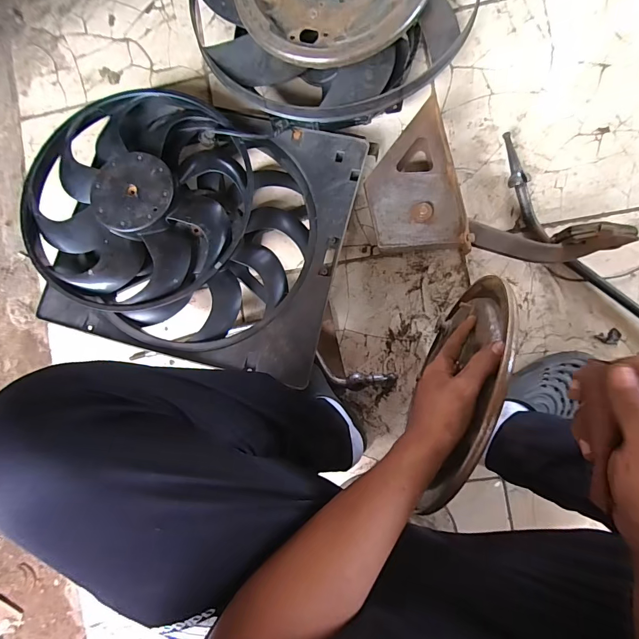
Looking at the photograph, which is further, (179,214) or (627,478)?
(179,214)

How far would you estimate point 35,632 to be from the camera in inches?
26.13

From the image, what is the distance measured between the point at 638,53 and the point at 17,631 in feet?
4.77

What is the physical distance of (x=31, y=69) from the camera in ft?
2.07

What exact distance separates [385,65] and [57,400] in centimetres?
59.9

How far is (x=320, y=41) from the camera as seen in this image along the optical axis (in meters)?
0.52

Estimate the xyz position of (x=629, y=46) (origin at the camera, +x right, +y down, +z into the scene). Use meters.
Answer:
(0.490, -0.434, 0.591)

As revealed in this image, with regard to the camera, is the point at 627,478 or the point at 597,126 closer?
the point at 627,478

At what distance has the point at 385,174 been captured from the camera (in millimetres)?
579

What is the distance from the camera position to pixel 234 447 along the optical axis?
36.2 centimetres

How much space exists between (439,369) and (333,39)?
487 millimetres

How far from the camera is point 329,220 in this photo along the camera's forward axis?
1.911 ft

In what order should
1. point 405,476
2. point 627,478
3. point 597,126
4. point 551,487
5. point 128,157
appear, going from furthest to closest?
point 597,126
point 128,157
point 551,487
point 405,476
point 627,478

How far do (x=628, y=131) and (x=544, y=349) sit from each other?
14.75 inches

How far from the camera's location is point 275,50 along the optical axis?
1.712ft

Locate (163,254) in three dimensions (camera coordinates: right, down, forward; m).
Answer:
(-0.246, -0.101, 0.564)

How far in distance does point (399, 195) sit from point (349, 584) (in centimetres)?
50.5

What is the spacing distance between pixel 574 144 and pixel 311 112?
1.429 ft

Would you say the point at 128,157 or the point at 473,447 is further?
the point at 128,157

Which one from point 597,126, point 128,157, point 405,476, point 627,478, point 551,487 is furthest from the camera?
point 597,126

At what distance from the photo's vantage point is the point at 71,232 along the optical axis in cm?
54.6

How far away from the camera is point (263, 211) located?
0.62m

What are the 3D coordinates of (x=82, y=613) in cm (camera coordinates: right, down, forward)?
(-43.0, 53.3, 65.8)
